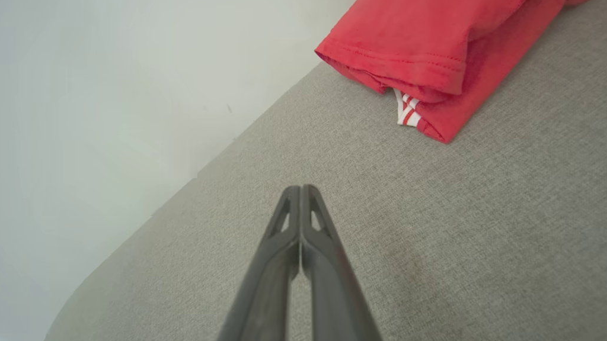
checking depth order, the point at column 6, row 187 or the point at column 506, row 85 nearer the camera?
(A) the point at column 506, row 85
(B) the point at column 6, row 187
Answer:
(A) the point at column 506, row 85
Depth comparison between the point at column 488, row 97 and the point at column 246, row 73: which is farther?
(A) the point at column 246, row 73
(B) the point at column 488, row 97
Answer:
(A) the point at column 246, row 73
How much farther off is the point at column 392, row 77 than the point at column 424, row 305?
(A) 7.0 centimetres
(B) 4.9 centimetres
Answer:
(A) 7.0 centimetres
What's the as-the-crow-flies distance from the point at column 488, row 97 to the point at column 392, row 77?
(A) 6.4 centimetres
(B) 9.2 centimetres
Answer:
(A) 6.4 centimetres
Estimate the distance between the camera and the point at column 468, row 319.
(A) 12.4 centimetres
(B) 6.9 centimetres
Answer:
(A) 12.4 centimetres
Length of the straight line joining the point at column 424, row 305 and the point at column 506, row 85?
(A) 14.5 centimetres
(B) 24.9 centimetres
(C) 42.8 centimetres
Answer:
(A) 14.5 centimetres
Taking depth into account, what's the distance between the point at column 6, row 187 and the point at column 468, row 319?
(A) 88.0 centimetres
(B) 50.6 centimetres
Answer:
(A) 88.0 centimetres
